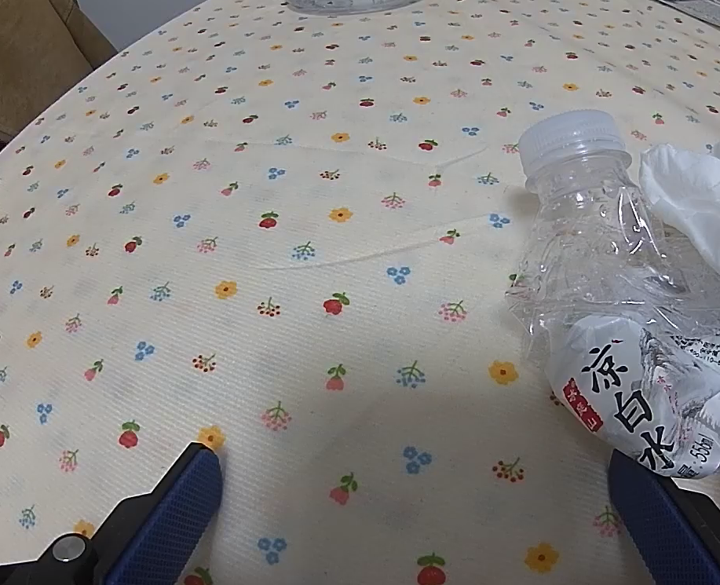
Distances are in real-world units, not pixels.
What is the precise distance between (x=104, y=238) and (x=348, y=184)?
0.105 metres

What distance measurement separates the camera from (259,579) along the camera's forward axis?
0.325 feet

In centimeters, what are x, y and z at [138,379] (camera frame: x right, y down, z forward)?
(-6.9, 2.6, 13.8)

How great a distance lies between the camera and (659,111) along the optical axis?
7.91 inches

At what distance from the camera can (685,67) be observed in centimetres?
24.2

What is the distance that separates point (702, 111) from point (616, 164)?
16.0 centimetres

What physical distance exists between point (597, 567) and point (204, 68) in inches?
12.57

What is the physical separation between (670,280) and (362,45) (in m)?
0.240

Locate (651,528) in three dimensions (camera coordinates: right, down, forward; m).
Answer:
(0.060, 0.050, 0.079)

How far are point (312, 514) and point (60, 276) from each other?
142 millimetres

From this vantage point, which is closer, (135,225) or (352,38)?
(135,225)

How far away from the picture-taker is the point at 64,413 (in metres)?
0.132

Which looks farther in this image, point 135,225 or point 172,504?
point 135,225

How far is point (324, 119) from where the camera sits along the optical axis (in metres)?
0.215

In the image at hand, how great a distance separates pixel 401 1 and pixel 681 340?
321 mm

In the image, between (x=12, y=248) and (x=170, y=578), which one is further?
(x=12, y=248)

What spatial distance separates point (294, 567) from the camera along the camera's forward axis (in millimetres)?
100

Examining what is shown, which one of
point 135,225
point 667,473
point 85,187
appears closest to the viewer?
point 667,473

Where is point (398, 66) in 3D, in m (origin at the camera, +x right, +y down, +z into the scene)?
(0.019, -0.125, 0.245)

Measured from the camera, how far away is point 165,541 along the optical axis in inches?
3.32

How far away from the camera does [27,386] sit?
14.0 centimetres

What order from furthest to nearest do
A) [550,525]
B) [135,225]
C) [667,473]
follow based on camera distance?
[135,225]
[550,525]
[667,473]

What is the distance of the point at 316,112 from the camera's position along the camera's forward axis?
220 millimetres
